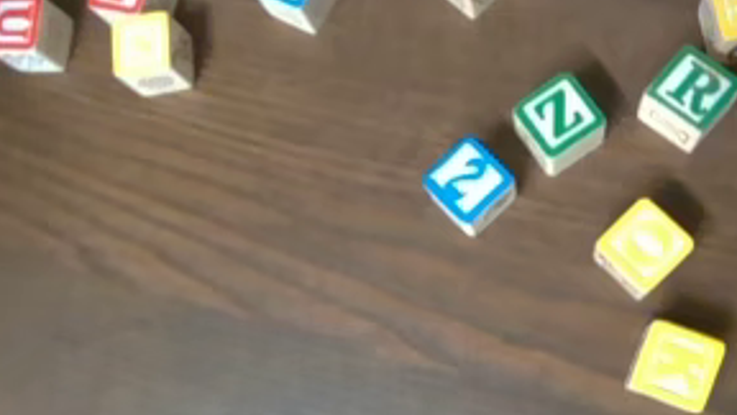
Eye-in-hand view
Quick one: depth of the point at [674, 49]?
Answer:
39.3 centimeters
Give me the range from the camera to the point at [482, 236].
Answer:
39.2 centimeters
Now find how far the point at [482, 236] is from the point at [464, 293].
Answer:
2.8 centimeters
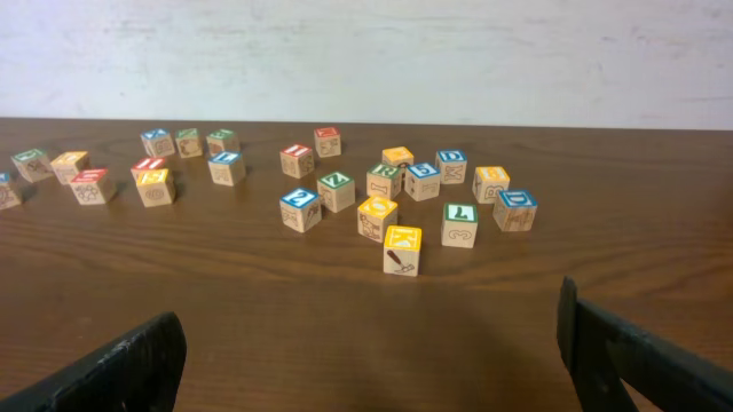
Quick one: depth of the point at [399, 105]?
Answer:
58.9 centimeters
Give me the range from the camera to the point at [360, 243].
Answer:
36.1 centimeters
Now find how far the point at [399, 105] is from the point at [682, 276].
Answer:
41.0 centimeters
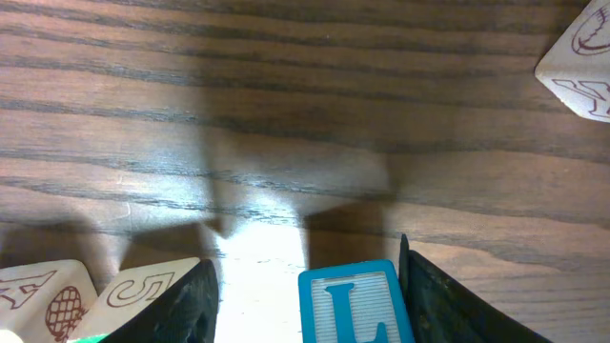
Quick one: depth of the point at [71, 205]?
Answer:
10.1 centimeters
Give me the range from the camera to the point at [368, 254].
Answer:
11.7 centimeters
Now find how far the point at [135, 152] is from the point at [71, 205].
Answer:
2.9 centimeters
